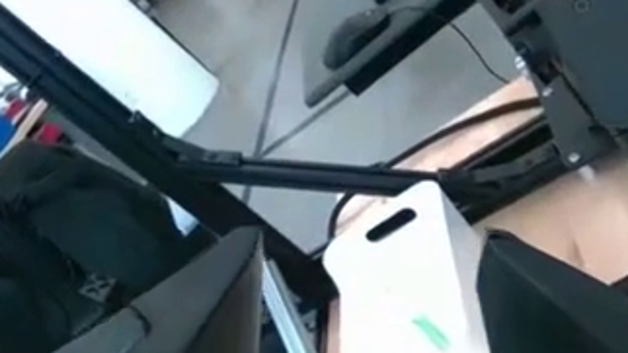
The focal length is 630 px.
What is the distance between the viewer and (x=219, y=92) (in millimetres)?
4344

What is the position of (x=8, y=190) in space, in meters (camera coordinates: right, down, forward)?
(-0.696, 0.030, 1.434)

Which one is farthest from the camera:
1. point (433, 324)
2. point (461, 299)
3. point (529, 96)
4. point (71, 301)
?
point (71, 301)

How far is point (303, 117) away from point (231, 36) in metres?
2.06

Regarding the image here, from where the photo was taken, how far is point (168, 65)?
4035 mm

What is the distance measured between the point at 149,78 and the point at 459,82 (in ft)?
7.59

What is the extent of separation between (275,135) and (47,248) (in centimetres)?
256.2

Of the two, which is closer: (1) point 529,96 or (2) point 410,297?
(2) point 410,297

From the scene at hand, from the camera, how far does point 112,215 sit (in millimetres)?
1476

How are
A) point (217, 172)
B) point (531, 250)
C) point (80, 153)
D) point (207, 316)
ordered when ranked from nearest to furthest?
point (207, 316) → point (531, 250) → point (217, 172) → point (80, 153)

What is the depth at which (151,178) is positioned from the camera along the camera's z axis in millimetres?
605

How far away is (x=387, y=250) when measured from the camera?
61.0cm

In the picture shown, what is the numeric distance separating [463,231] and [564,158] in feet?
0.36

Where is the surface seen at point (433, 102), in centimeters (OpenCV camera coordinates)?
(45.2, -28.2, 238.0)

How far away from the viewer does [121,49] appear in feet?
12.85

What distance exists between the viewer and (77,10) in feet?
12.48

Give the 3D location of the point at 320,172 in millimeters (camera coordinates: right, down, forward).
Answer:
(6, -4, 608)

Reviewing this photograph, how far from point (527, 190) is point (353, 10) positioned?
53.2cm

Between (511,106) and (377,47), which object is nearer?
(511,106)

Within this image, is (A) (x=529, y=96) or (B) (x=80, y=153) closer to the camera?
(A) (x=529, y=96)

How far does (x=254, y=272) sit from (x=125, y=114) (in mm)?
519

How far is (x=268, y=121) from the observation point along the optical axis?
11.332ft

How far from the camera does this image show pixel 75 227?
1.45m
